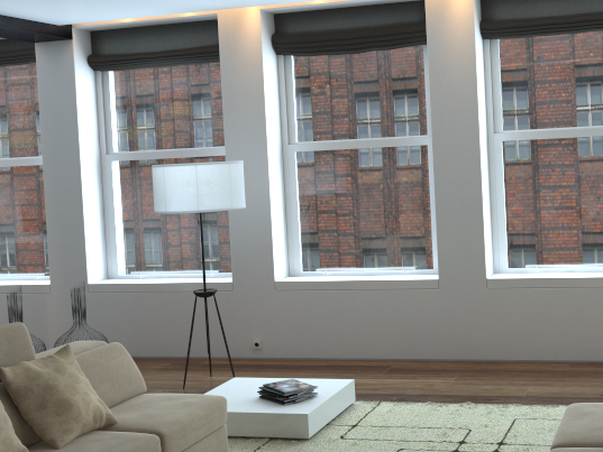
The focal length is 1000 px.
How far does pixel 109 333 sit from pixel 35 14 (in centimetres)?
291

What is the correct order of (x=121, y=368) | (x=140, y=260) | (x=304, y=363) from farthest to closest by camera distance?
(x=140, y=260) → (x=304, y=363) → (x=121, y=368)

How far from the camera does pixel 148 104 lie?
9336 millimetres

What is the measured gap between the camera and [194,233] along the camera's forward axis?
9230 mm

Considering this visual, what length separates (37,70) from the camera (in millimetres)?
9293

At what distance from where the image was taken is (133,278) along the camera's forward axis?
9493 millimetres

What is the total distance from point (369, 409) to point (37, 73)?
468cm

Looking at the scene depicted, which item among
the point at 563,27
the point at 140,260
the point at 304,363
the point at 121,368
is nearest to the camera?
the point at 121,368

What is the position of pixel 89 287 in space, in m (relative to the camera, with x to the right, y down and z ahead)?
(-1.92, 0.56, 9.29)

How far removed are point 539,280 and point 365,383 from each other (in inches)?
63.2

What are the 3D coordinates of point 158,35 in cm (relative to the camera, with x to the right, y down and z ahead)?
(-129, -174, 914)

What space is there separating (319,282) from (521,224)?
1766 millimetres

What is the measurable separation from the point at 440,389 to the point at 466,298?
42.5 inches

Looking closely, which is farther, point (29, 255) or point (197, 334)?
point (29, 255)

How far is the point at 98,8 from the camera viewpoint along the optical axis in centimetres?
806

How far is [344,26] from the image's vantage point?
335 inches

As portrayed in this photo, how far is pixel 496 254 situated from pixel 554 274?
52 centimetres

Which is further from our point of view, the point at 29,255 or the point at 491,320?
the point at 29,255

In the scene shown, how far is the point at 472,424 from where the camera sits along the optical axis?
6148 millimetres

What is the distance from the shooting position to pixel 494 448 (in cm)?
565

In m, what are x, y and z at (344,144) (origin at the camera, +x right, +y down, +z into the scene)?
(0.37, -0.71, 8.63)

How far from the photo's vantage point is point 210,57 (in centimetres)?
891

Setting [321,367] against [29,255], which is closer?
[321,367]
